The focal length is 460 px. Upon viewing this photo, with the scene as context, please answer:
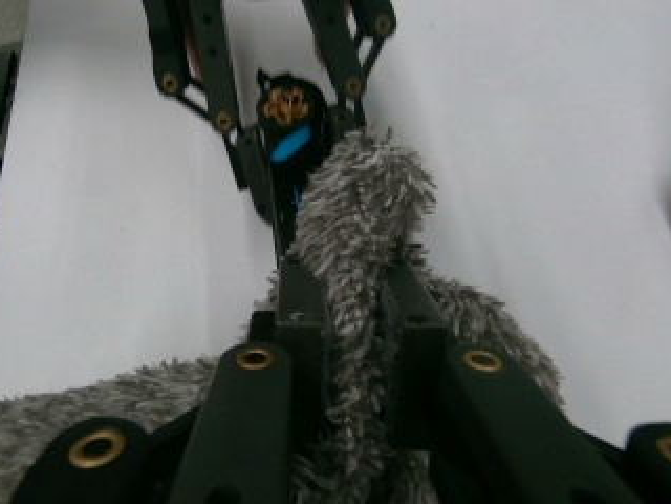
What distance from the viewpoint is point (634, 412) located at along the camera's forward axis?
0.186m

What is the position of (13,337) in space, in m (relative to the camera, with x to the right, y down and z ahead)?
(-0.145, 0.038, 0.192)

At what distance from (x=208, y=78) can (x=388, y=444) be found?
133 mm

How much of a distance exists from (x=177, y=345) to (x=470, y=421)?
0.158 meters

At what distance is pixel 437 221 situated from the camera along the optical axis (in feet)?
0.731

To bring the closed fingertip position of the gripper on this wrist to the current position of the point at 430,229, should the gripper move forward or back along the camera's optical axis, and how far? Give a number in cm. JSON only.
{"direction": "forward", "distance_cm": 10.8}

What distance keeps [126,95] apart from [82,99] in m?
0.026

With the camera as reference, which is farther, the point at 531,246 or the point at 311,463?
the point at 531,246

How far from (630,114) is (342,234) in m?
0.233

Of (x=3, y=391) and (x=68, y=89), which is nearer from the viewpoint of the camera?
(x=3, y=391)

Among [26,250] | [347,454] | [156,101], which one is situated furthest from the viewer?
[156,101]

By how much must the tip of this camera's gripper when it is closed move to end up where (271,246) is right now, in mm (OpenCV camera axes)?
(-29, -9, 102)

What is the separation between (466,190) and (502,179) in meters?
0.019

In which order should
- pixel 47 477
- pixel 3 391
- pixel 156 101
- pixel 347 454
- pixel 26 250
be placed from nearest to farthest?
1. pixel 47 477
2. pixel 347 454
3. pixel 3 391
4. pixel 26 250
5. pixel 156 101

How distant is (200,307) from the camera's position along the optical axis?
200 mm

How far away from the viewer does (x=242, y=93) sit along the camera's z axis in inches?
10.18

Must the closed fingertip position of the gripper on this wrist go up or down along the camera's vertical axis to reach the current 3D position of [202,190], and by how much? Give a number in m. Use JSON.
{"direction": "up", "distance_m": 0.038}

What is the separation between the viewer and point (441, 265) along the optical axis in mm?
213

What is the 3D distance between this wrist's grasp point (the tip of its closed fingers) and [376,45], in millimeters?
99

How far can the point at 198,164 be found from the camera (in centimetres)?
23.5

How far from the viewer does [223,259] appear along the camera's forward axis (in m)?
0.211

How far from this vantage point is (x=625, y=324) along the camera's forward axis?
0.202 m

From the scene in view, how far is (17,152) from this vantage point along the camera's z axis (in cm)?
23.7

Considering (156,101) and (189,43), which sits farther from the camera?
(156,101)

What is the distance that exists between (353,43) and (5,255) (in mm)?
190

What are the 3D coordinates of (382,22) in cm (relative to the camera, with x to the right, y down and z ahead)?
(1.6, -8.0, 16.1)

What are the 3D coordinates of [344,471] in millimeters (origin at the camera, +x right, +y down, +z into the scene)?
(2, 38, 80)
